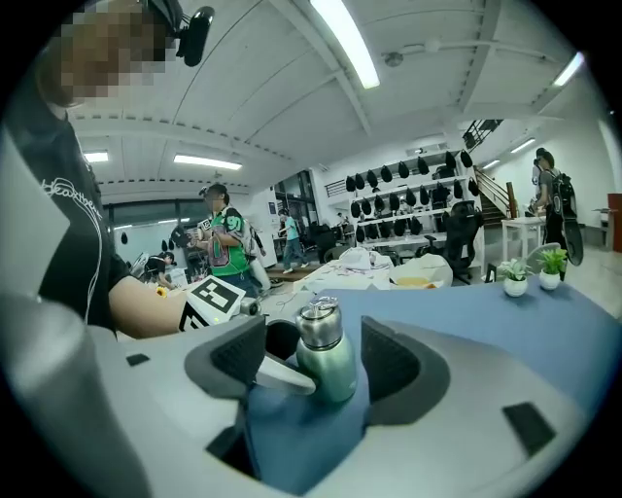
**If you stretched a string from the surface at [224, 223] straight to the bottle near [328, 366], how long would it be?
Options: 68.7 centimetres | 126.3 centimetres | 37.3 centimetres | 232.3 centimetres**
126.3 centimetres

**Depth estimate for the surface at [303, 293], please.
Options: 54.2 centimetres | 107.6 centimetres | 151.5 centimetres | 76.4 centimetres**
107.6 centimetres

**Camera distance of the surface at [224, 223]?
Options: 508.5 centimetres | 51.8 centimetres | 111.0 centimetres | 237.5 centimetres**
111.0 centimetres

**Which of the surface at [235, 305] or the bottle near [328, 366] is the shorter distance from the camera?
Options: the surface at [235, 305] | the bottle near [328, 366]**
the bottle near [328, 366]

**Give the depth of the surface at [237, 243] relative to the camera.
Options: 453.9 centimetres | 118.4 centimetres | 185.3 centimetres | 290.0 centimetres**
118.4 centimetres

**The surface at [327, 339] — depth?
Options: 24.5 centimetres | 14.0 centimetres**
14.0 centimetres

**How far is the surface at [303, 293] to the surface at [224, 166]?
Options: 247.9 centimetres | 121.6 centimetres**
247.9 centimetres

